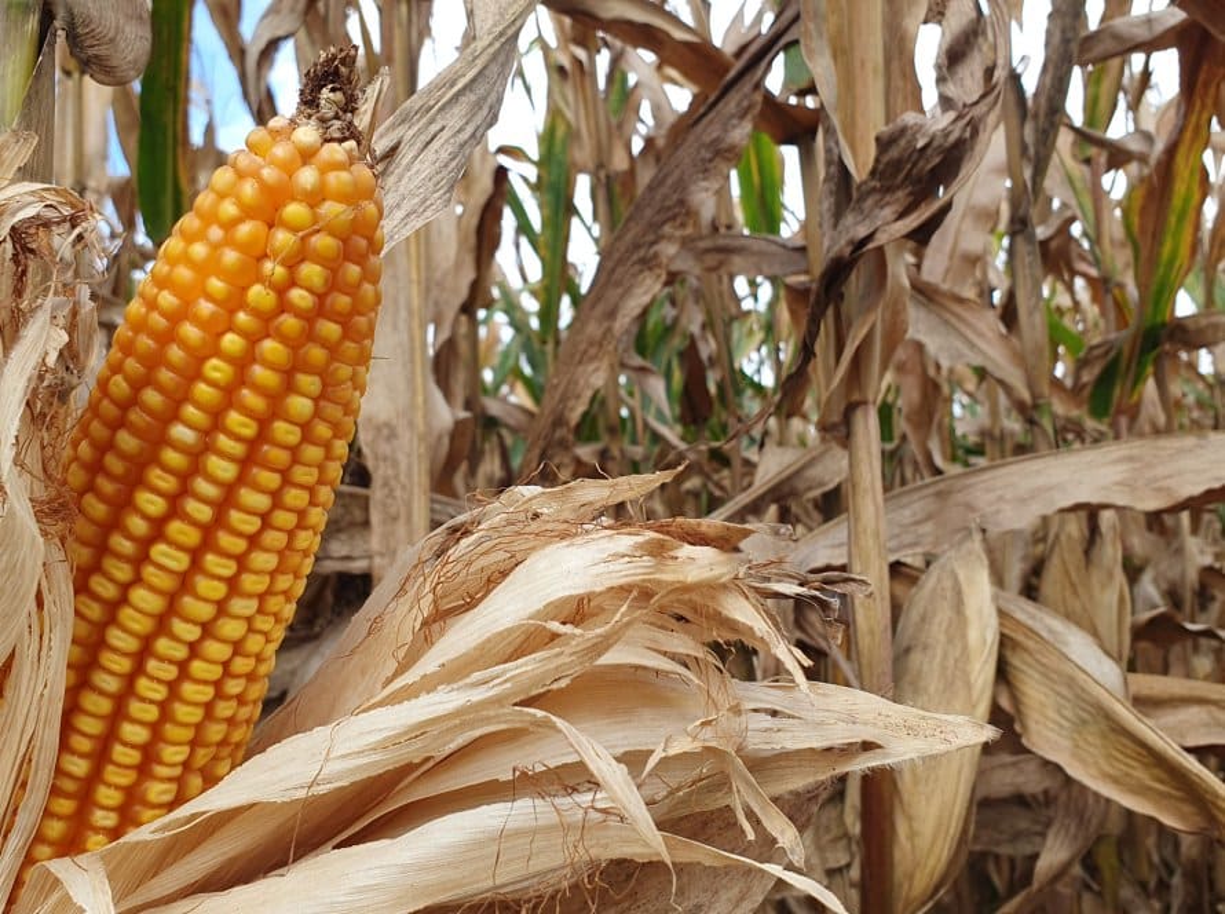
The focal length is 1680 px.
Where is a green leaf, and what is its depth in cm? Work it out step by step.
Location: (1170, 207)
Edges: (1132, 394), (1206, 33)
Apparent size = sqrt((1206 - 1132)**2 + (394 - 33)**2) = 369 px
Actual size ~ 27.1 cm
Depth = focal length * actual size / apparent size = 1680 * 27.1 / 369 = 123.4 cm
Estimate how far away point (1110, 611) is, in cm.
112.6
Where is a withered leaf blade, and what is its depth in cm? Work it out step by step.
Location: (650, 248)
Edges: (526, 471), (782, 13)
Apparent size = sqrt((782 - 526)**2 + (471 - 13)**2) = 525 px
Actual size ~ 34.1 cm
Depth = focal length * actual size / apparent size = 1680 * 34.1 / 525 = 109.1 cm
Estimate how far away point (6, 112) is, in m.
0.77
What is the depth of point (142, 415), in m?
0.74
